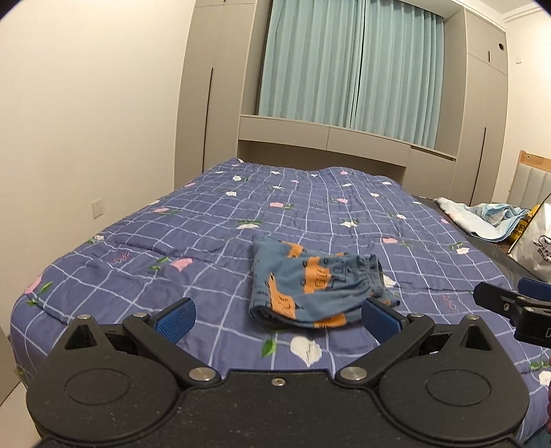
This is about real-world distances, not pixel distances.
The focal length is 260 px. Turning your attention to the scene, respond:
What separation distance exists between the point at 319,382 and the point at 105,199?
1567mm

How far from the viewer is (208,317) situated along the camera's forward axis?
29.7 cm

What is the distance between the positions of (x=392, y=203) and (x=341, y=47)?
1863 millimetres

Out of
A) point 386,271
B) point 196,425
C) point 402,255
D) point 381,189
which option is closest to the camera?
point 196,425

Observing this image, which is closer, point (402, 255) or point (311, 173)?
point (402, 255)

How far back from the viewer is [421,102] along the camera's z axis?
1.940 metres

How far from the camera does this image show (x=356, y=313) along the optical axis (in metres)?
0.314

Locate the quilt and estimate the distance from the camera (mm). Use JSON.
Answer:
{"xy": [137, 241], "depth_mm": 445}

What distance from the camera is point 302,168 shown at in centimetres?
204.6

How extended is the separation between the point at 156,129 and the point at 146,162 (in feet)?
0.867

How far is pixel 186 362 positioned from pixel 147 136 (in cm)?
185.1

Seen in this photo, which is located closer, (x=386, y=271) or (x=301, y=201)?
(x=386, y=271)

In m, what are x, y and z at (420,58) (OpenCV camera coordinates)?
(1.372, -1.734, 1.751)

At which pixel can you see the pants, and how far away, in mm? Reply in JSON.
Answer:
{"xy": [315, 284], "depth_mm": 368}

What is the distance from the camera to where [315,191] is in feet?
3.356

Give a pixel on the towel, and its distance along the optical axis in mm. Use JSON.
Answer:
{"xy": [489, 221], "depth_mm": 1001}

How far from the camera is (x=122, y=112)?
1192 millimetres

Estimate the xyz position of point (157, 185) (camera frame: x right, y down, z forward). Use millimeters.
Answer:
(-916, -398, 1777)

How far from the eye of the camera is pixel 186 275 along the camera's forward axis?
0.374 m

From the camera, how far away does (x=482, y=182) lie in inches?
68.01
